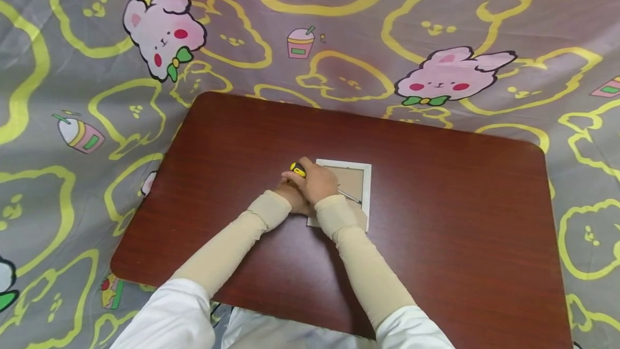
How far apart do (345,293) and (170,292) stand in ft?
1.166

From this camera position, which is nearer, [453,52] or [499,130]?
[453,52]

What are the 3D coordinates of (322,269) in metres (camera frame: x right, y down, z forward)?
(0.027, 0.238, 0.560)

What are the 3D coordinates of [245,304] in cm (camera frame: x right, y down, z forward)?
(-14.0, 31.3, 53.2)

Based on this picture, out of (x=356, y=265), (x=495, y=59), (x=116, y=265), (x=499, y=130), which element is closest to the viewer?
(x=356, y=265)

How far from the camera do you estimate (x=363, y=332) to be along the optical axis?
0.516 m

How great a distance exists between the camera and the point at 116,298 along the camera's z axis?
578 mm

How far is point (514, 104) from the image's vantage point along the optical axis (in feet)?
1.861

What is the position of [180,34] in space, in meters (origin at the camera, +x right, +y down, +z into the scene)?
(-0.288, -0.346, 0.546)

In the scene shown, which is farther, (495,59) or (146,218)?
(146,218)

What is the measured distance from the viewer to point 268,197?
0.500 m

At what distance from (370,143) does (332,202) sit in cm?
31.1

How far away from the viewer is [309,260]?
22.26 inches

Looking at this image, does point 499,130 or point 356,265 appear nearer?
point 356,265

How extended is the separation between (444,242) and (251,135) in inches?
23.06

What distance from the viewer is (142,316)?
1.002 ft

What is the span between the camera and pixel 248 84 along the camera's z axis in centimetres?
69.6

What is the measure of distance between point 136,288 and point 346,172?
640 millimetres

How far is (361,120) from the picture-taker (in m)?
0.754

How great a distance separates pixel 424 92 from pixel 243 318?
2.268 ft

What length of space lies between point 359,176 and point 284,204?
230 millimetres

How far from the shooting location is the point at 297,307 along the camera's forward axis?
53.1cm

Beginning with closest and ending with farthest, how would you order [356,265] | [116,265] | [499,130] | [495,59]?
[356,265] < [495,59] < [116,265] < [499,130]
